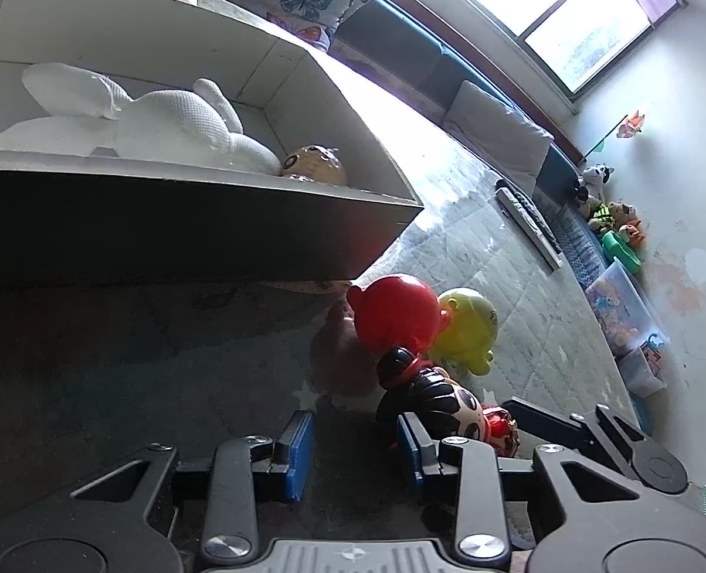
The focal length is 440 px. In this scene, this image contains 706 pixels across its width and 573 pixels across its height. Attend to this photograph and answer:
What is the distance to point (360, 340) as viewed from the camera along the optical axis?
9.86 inches

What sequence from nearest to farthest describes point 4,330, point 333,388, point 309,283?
point 4,330
point 333,388
point 309,283

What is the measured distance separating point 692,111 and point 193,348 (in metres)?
2.848

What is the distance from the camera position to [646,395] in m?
1.622

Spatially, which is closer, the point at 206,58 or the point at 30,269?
the point at 30,269

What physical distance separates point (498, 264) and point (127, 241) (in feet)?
1.326

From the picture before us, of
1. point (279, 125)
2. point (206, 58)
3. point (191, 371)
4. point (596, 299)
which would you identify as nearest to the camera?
point (191, 371)

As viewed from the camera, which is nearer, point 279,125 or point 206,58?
point 206,58

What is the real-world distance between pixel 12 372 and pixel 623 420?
0.324 m

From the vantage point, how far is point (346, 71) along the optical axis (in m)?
0.594

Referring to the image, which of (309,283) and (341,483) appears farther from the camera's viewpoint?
(309,283)

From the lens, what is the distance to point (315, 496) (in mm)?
171

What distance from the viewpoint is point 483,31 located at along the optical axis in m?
2.242

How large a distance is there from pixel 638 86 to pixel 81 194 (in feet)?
10.323

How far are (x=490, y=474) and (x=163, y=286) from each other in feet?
0.529

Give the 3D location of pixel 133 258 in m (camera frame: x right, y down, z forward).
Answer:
(-0.088, -0.012, 0.159)

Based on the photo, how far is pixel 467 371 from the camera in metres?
0.302

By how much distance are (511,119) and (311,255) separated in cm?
196.9

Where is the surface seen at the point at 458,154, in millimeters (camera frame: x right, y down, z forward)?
(168, -212, 662)

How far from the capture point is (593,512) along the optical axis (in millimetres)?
60

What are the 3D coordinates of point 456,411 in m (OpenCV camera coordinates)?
(0.041, 0.049, 0.165)

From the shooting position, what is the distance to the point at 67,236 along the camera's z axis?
5.06 inches

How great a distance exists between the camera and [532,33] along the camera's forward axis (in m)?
2.358
